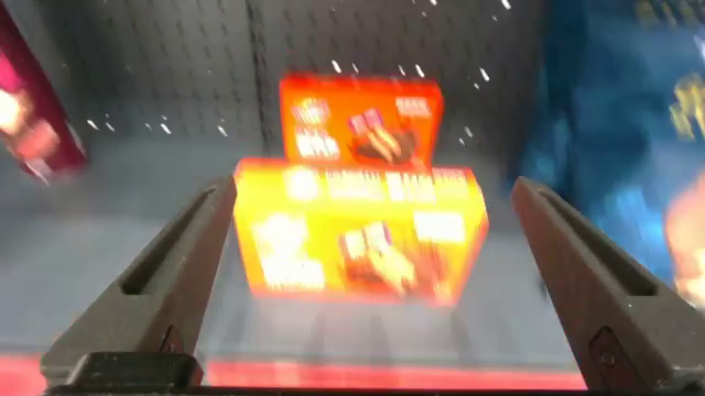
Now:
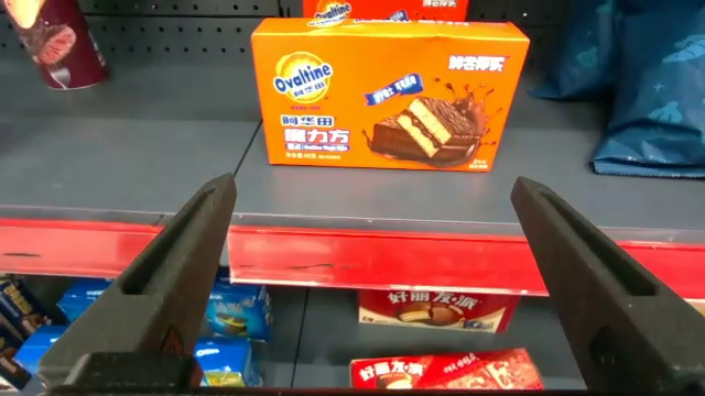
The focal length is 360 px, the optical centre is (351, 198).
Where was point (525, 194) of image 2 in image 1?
on the gripper
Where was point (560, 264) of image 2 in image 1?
on the gripper
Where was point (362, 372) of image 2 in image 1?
out of view
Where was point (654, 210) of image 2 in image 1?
hidden
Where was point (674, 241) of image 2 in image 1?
hidden
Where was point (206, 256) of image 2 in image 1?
on the gripper
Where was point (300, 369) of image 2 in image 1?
out of view
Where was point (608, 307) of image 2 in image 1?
on the gripper
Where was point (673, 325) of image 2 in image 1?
on the gripper
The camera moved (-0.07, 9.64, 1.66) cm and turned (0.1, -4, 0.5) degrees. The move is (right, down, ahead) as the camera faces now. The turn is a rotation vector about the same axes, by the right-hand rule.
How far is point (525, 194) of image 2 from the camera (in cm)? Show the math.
Same point in image 1: it moves with the camera, so can't triangulate
Depth by eye ≈ 11.7 cm
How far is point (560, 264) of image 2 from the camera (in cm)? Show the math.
Same point in image 1: it moves with the camera, so can't triangulate
Depth by eye ≈ 9.6 cm
